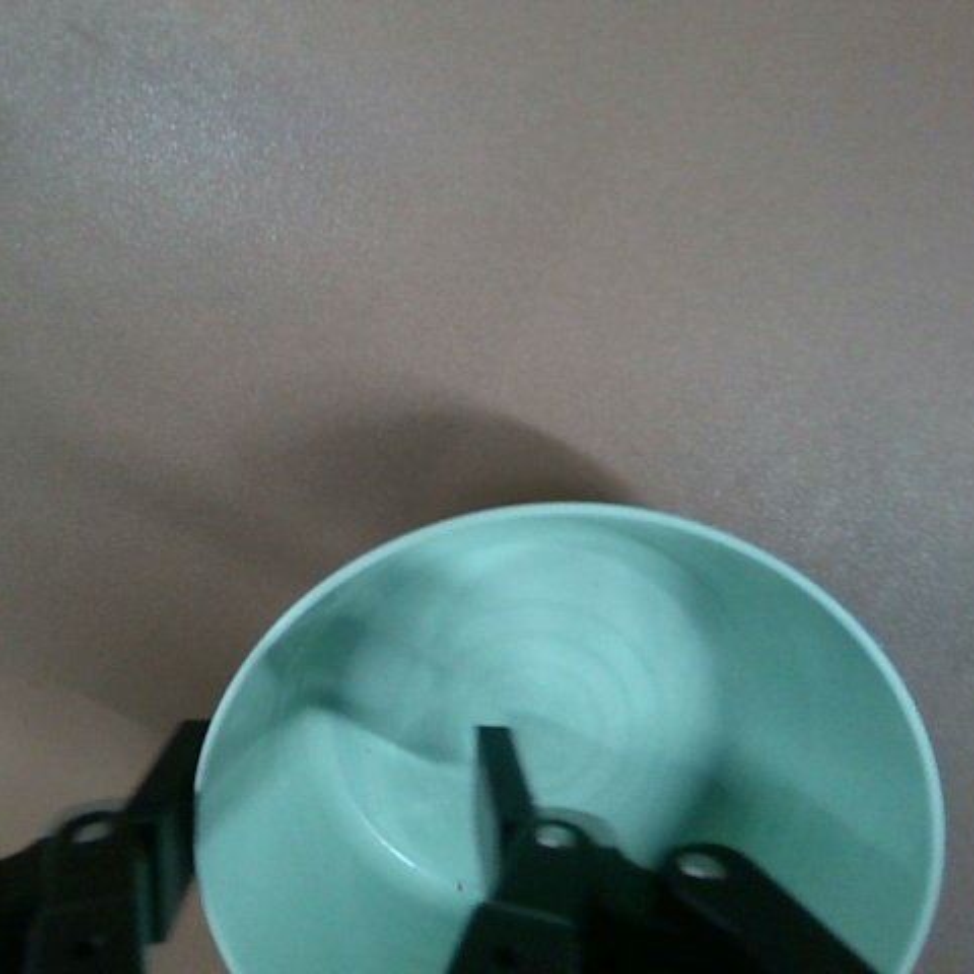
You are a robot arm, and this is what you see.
Horizontal alignment with the mint-green bowl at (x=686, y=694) requires moving which way, left or right? Format: JSON -> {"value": "right"}
